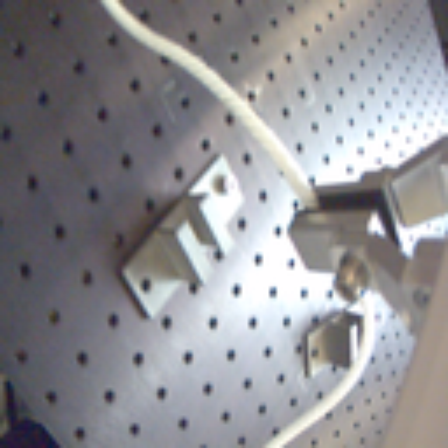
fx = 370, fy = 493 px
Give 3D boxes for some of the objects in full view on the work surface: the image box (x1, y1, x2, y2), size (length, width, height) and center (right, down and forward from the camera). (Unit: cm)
white plastic bracket: [122, 158, 242, 318], [8.7, 3.2, 2.9], [-1.7, 0.5, 21.8] cm

